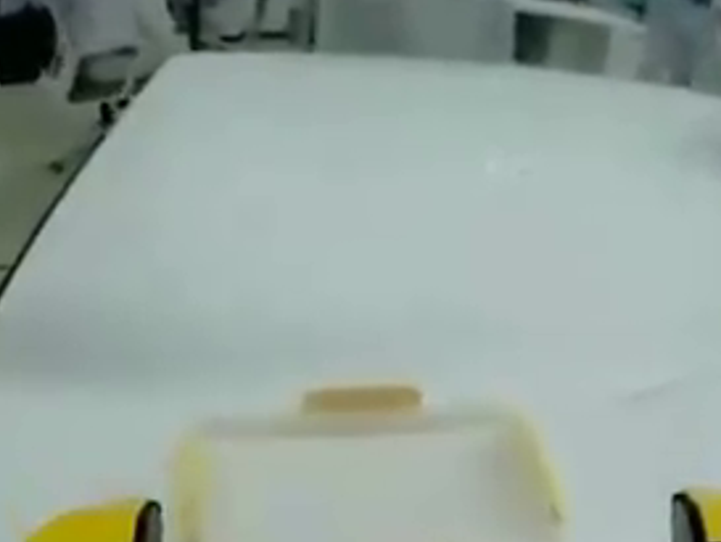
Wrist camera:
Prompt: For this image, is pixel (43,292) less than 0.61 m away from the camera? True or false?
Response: True

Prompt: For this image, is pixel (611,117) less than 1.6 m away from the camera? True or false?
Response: True

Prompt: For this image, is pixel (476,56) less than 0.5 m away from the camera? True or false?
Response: False

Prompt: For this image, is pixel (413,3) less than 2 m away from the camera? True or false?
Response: True

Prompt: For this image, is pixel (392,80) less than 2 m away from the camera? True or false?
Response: True

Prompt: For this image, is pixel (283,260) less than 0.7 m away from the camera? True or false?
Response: True

